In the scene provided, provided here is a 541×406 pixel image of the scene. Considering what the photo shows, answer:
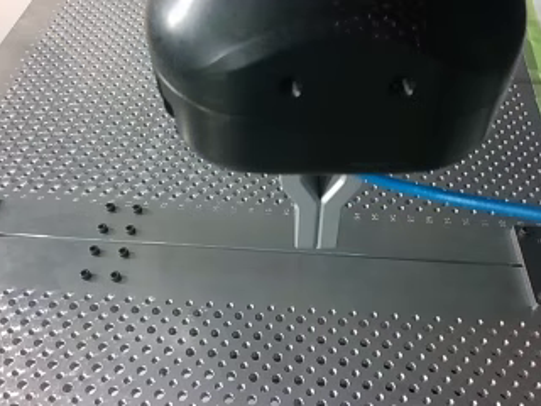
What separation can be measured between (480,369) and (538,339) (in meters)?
0.068

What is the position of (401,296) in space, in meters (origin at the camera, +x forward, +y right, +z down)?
(0.506, 0.130, 0.093)

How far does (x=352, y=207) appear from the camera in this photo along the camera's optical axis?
58.5 cm

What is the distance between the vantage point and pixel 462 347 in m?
0.471

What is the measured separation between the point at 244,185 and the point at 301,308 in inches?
6.94

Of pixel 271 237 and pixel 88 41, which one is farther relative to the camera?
pixel 88 41

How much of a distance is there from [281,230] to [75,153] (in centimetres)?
28.0

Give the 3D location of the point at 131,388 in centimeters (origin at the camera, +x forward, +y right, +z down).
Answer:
(44.4, -12.1, 16.1)

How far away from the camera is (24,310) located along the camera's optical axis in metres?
0.494

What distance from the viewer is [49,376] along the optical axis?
1.483 feet

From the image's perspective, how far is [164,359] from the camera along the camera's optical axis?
46.1 cm

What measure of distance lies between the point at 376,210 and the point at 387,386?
8.02 inches

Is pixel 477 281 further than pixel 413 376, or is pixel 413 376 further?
pixel 477 281

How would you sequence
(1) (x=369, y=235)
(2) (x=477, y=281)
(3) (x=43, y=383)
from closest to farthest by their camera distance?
(3) (x=43, y=383) → (2) (x=477, y=281) → (1) (x=369, y=235)

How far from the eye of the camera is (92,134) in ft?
2.177

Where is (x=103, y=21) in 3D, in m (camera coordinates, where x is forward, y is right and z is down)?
(0.842, -0.267, -0.292)

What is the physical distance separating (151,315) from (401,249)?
10.46 inches

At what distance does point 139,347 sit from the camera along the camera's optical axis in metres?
0.469

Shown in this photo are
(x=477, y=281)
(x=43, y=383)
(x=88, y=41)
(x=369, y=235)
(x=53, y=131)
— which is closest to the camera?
(x=43, y=383)

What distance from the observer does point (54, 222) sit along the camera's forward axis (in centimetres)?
56.6

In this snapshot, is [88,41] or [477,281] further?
[88,41]

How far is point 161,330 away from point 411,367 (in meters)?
0.232

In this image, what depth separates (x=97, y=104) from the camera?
2.308ft
